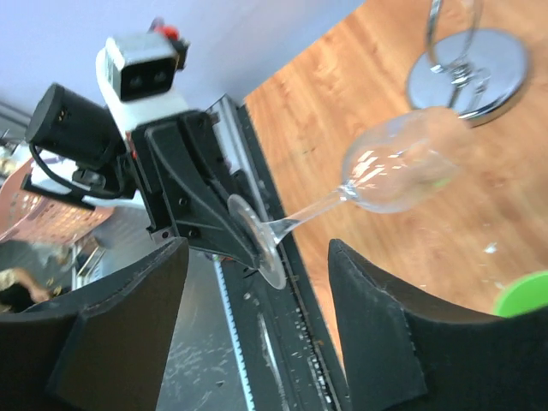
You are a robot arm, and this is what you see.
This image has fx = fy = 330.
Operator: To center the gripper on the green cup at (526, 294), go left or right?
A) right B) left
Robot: A) right
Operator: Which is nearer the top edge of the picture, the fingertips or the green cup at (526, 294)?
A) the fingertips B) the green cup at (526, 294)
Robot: A) the fingertips
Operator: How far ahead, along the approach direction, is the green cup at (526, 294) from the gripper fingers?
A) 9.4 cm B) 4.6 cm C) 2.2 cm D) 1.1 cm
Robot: C) 2.2 cm
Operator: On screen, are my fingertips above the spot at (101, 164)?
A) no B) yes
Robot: A) no
